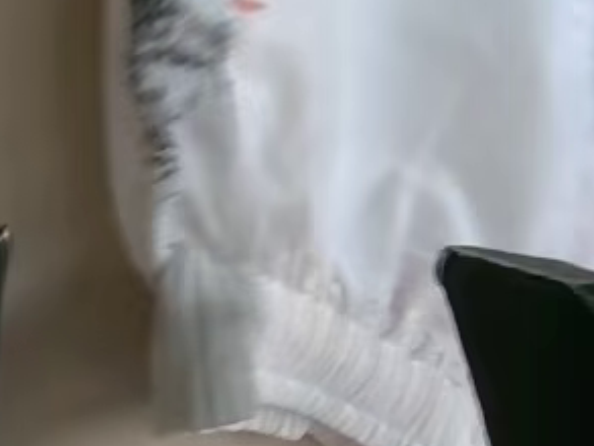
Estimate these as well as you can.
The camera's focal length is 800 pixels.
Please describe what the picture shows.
The picture shows a close, somewhat blurred view of a white garment with a gathered elastic edge and a dark grey pattern on its left side, lying against a brownish surface, with a black gripper finger at the lower right.
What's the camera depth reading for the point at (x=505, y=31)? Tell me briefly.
About 0.176 metres from the camera.
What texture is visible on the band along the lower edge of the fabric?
The band has a ribbed, gathered texture.
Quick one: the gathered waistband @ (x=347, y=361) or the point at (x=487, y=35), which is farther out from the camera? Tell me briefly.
Probably the point at (x=487, y=35).
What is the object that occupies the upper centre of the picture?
A white fabric garment
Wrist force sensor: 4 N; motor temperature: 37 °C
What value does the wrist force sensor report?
4 N
